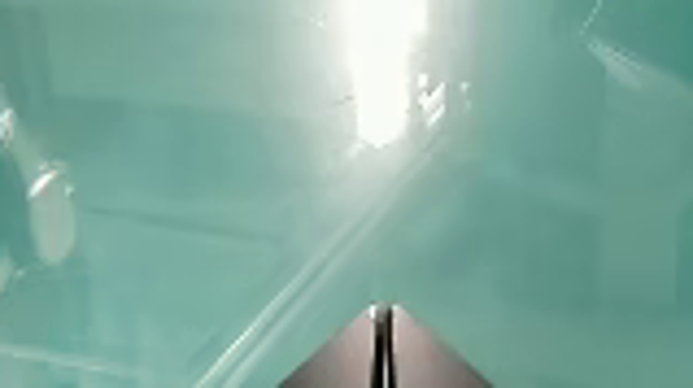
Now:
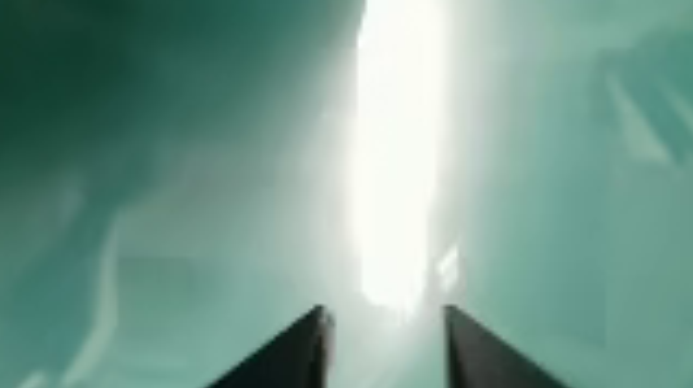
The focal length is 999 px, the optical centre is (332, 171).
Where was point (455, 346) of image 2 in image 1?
on the gripper
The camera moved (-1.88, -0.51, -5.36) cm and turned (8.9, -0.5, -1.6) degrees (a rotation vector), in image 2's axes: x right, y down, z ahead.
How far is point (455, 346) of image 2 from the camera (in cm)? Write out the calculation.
Same point in image 1: it moves with the camera, so can't triangulate
Estimated depth ≈ 17.6 cm
